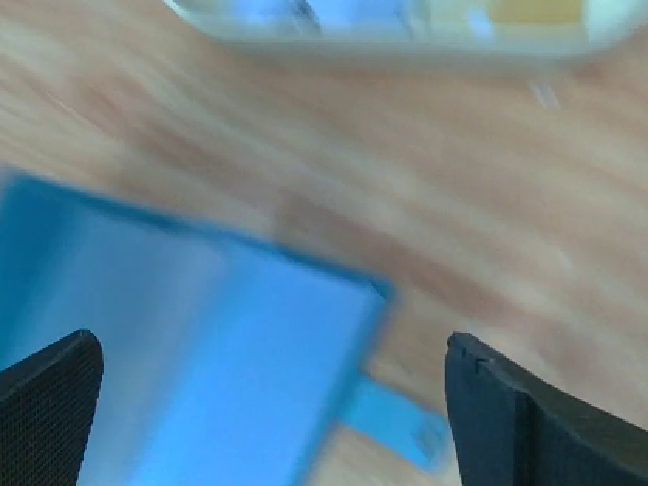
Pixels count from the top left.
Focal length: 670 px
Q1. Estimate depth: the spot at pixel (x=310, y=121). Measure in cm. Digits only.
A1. 28.6

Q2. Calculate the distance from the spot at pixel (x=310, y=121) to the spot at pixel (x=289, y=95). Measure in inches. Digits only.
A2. 0.6

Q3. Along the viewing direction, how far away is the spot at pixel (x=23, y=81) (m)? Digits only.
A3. 0.309

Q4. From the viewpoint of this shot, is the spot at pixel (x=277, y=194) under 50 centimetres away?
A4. yep

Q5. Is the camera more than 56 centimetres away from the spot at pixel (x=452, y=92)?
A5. nope

